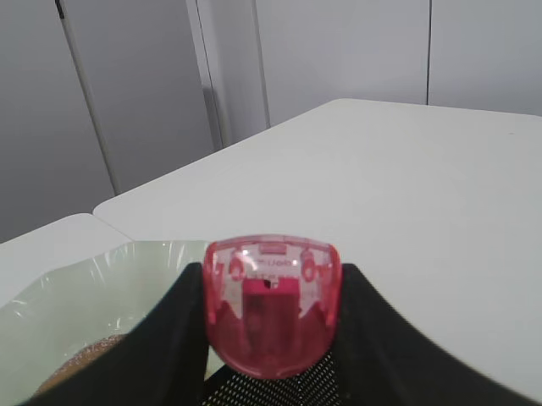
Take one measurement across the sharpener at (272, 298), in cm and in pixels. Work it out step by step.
Actual size ≈ 4.0 cm
Edge pixels: (272, 235), (272, 378)
Apparent size = 378 − 235 = 143 px
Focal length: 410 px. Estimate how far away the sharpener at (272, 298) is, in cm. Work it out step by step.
Depth = focal length × actual size / apparent size = 410 × 4.0 / 143 = 11.5 cm
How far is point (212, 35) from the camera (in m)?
1.260
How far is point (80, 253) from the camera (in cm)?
48.5
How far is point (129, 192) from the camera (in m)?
0.637
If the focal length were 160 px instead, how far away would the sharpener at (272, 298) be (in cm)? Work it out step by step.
Depth = focal length × actual size / apparent size = 160 × 4.0 / 143 = 4.5 cm
